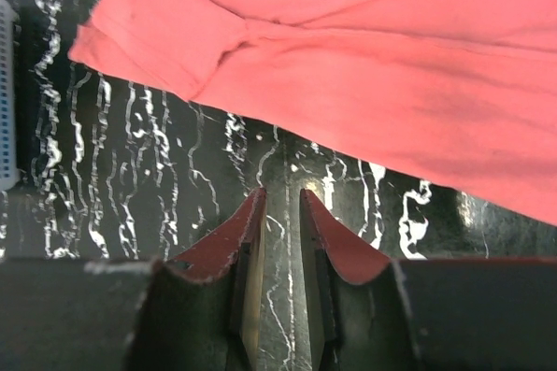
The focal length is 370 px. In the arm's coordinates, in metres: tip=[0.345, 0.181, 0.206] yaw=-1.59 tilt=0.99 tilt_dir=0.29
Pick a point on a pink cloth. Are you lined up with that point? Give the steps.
Pink cloth: pixel (411, 46)
Going straight down, the gripper lands at: (377, 182)
Error right in the image ≈ 0.034 m
Error up in the image ≈ 0.115 m
Image right, in the arm's axes = (cos(yaw), sin(yaw)) = (cos(-1.59), sin(-1.59)) = (-0.019, -1.000)
Image up, in the arm's axes = (-sin(yaw), cos(yaw)) = (1.000, -0.019)
Move = error right × image right + error up × image up = 0.034 × (-0.019, -1.000) + 0.115 × (1.000, -0.019) = (0.114, -0.036) m
Target = tip + move = (0.345, 0.181) + (0.114, -0.036) = (0.459, 0.145) m
Distance to move = √(0.114² + (-0.036)²) = 0.120 m
Lined up (within 0.02 m)? 0.120 ≥ 0.02, so no
